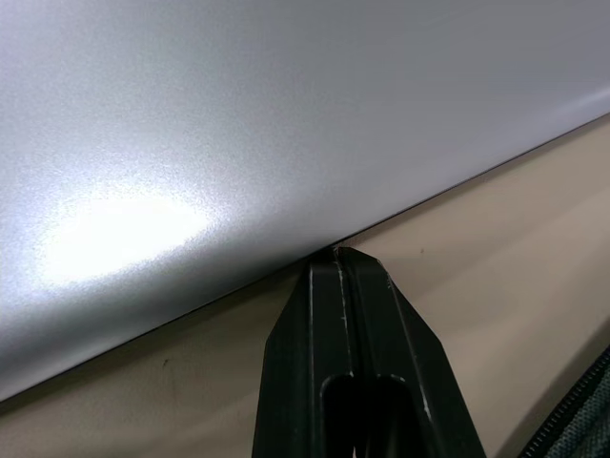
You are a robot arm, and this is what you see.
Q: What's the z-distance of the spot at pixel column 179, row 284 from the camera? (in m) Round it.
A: 0.08
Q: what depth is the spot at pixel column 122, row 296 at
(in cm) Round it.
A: 7
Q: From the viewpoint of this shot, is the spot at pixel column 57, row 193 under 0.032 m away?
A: No.
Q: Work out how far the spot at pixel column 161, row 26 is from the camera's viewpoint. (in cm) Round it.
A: 8
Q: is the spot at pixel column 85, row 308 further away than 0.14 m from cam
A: No.
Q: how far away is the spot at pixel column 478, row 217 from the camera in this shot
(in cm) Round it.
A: 10
